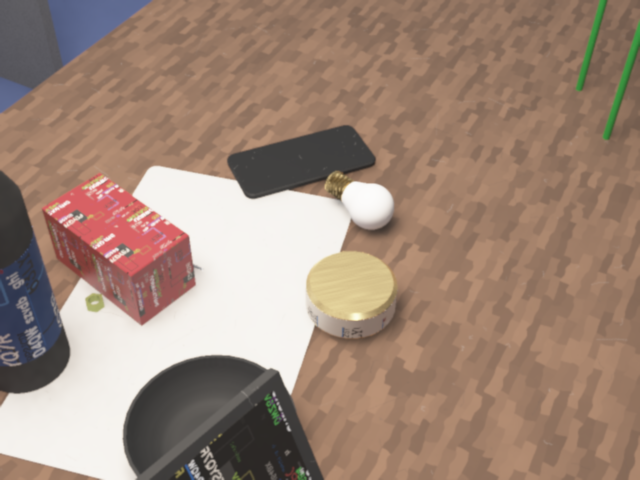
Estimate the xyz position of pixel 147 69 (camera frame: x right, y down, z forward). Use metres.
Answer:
(-0.220, -0.217, 1.084)

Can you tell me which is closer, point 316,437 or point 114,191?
point 316,437

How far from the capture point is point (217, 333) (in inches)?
30.85

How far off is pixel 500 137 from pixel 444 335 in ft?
1.016

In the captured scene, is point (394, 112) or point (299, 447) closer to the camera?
point (299, 447)

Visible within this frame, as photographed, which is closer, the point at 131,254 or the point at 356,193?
the point at 131,254

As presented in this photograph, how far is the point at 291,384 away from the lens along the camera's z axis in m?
0.745

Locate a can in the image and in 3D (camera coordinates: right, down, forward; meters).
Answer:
(351,294), at (0.029, 0.050, 0.773)

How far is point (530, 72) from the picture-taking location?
109.1cm

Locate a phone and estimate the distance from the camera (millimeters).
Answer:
(299, 161), 945 millimeters

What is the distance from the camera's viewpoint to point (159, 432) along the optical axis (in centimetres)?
70.0

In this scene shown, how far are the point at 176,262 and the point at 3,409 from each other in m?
0.193

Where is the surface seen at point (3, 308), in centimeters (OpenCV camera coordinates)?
(-24.5, 5.3, 65.8)

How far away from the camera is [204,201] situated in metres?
0.909

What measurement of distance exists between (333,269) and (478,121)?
331 millimetres

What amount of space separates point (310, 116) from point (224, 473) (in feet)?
1.968

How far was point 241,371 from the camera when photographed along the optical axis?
725 mm

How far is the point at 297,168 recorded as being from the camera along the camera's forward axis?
936mm

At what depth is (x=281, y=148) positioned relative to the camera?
96.0cm
